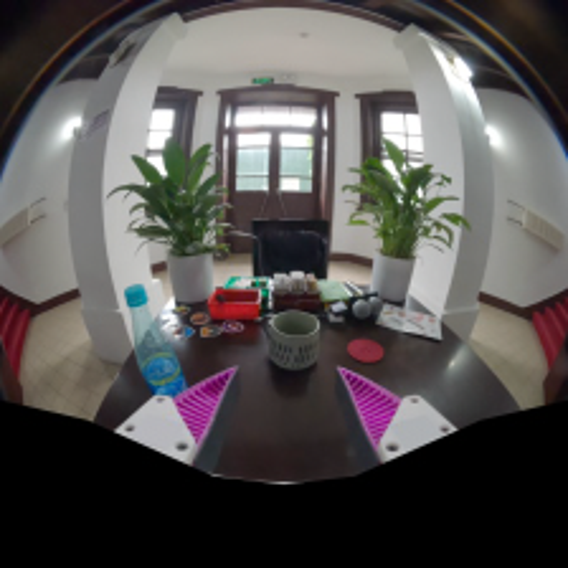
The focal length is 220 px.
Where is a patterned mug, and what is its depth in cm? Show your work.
Pixel: (295, 338)
Opposite edges: (267, 341), (318, 341)
Size in the image = 318 − 267 = 51 px
Real size ≈ 9.7 cm
Depth = focal length × real size ÷ size in the image = 220 × 9.7 ÷ 51 = 41.8 cm
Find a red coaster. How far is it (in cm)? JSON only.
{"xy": [366, 351], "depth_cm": 47.5}
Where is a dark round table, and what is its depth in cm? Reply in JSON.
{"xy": [285, 419], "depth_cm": 30.9}
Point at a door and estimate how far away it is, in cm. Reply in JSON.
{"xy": [275, 163], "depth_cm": 325.3}
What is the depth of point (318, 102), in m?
2.729
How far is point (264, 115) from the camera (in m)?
2.852
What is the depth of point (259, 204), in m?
3.539
